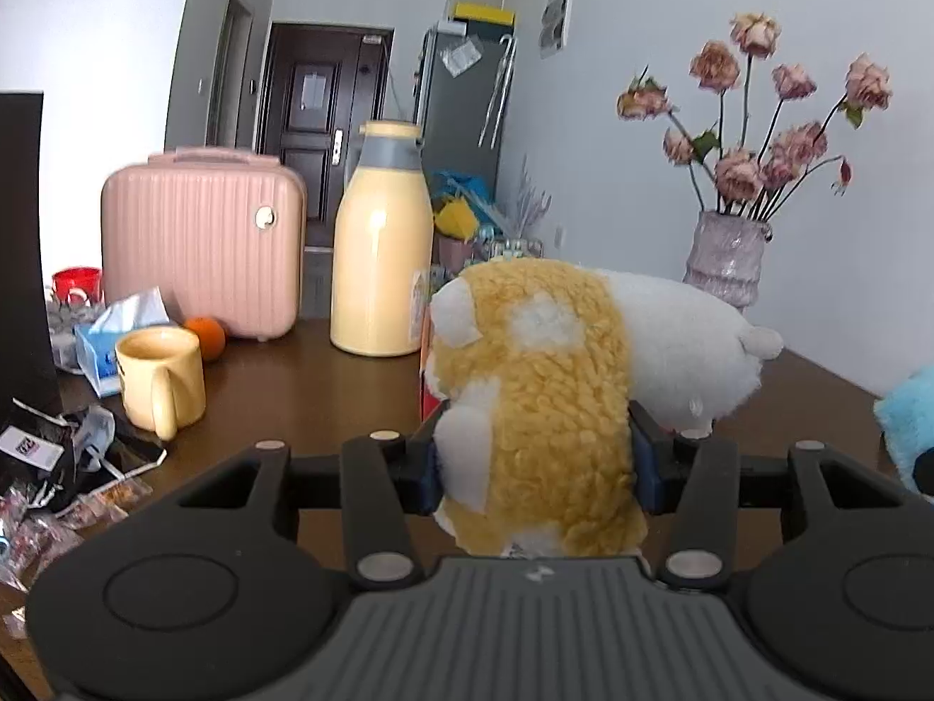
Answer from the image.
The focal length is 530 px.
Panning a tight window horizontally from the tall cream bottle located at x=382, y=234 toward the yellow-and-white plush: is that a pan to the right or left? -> right
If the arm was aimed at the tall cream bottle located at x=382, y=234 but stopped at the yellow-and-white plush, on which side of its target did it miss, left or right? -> right
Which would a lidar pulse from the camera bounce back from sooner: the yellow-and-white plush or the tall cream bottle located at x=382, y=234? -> the yellow-and-white plush
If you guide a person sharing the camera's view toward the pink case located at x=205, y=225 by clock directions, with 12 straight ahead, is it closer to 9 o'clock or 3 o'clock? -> 9 o'clock
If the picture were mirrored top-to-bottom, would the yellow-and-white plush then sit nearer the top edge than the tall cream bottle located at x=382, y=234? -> yes
